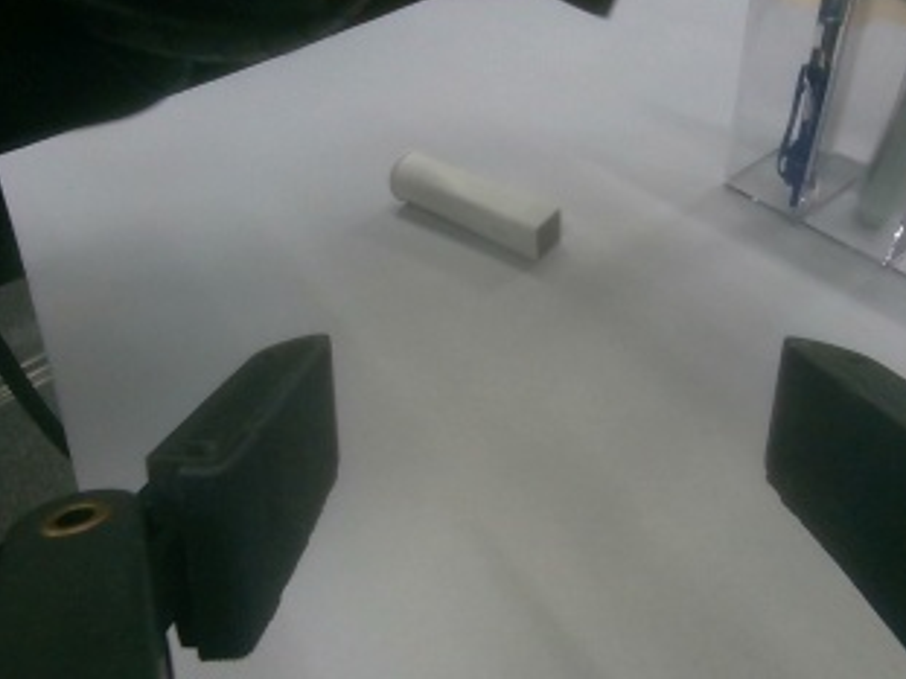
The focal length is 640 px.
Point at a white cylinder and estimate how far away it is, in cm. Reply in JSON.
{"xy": [476, 205], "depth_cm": 28.6}
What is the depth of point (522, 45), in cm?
44.0
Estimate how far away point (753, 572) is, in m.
0.180
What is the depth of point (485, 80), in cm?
41.1
